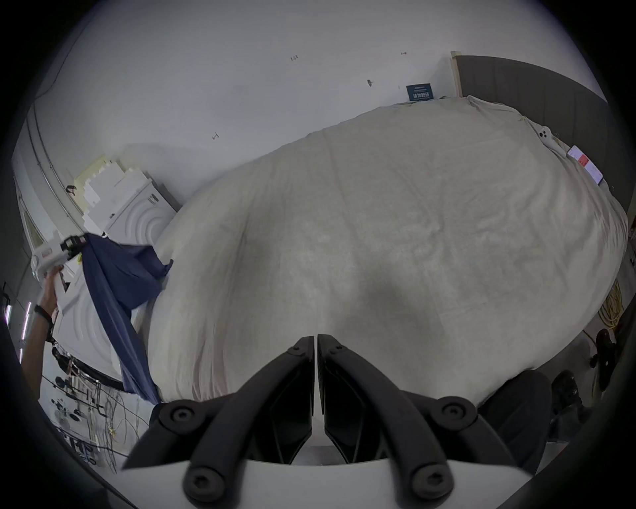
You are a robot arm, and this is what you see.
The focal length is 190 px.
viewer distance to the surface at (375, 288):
24.0 cm
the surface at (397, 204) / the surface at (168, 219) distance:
147.2 cm
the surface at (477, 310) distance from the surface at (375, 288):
13.9 cm
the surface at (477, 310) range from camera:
16.6 cm
